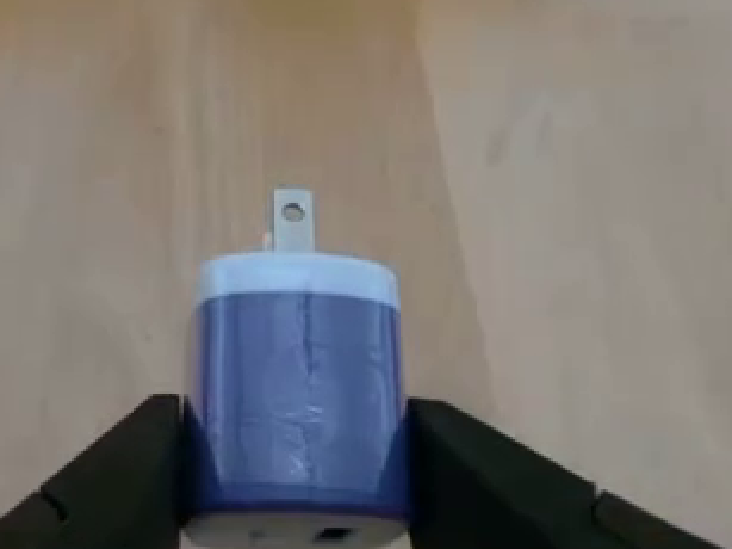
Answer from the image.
Give the depth of the point at (604,251) relative to the camera. Give it in mm.
Answer: 195 millimetres
What is the distance between the camera and the point at (654,545) in mm?
Answer: 68 millimetres
Estimate depth: the point at (110,51). Give it in mm.
Answer: 216 millimetres
How far back from the lens is the point at (10,500) in mm?
Answer: 138 millimetres
From this vantage point, how far off is the point at (258,449) in mm?
Answer: 87 millimetres
Quick sanity check: the point at (642,20) more than 400 millimetres out from the camera? Answer yes or no.
Answer: No
Say the depth of the point at (249,414). Give it in mm.
Answer: 89 millimetres
